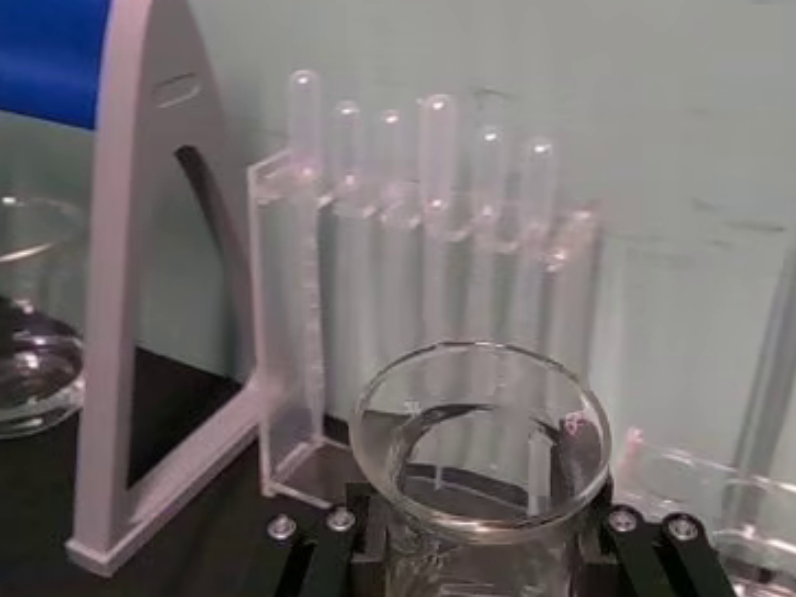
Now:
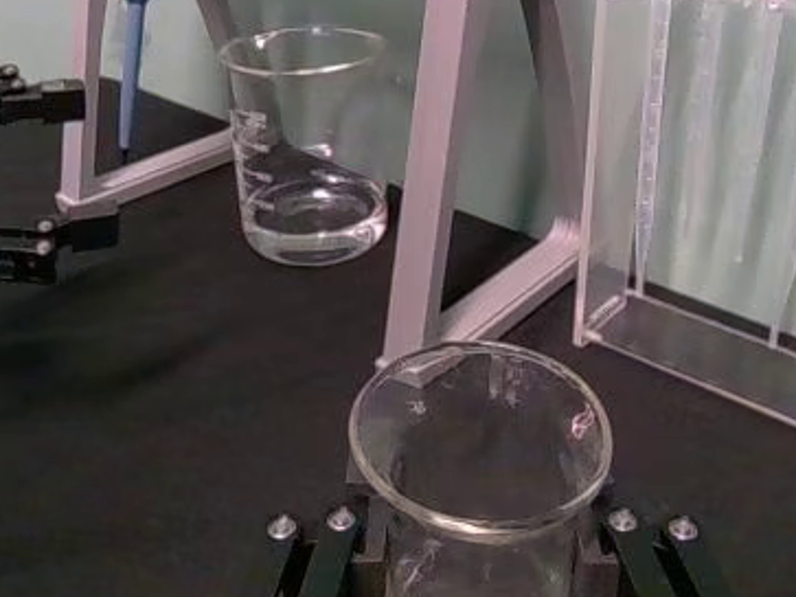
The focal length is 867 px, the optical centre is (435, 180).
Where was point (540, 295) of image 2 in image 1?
[231, 452]
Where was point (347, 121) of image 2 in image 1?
[40, 299]
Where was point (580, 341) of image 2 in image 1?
[267, 493]
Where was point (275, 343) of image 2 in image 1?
out of view
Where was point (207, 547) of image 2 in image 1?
out of view
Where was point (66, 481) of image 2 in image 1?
out of view
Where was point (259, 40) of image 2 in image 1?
out of view
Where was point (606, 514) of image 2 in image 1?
on the gripper
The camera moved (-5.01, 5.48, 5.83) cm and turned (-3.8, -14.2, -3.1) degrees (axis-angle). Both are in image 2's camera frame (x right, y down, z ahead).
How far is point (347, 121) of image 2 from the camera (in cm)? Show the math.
Same point in image 1: (40, 299)
Lens distortion: small
With the camera's turn undone = (40, 299) rotated by (3.8, 14.2, 3.1) degrees = (275, 220)
Shift in y = 220 - 121 = 99 px
Pixels from centre = 220 - 180 = 40 px
Depth = (focal length × move down - pixels from centre × move ahead) / shift = (867 × 5.48 - 40 × 5.83) / 99 = (4751.16 - 233.2) / 99 = 4517.96 / 99 = 45.6 cm
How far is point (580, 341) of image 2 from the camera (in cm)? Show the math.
Same point in image 1: (267, 493)
Lens distortion: small
With the camera's turn undone = (267, 493) rotated by (3.8, 14.2, 3.1) degrees = (471, 421)
Shift in x = 471 - 580 = -109 px
Pixels from centre = 471 - 435 = 36 px
Depth = (focal length × move right - pixels from centre × move ahead) / shift = (867 × (-5.01) - 36 × 5.83) / (-109) = (-4343.67 - 209.88) / (-109) = -4553.55 / (-109) = 41.8 cm
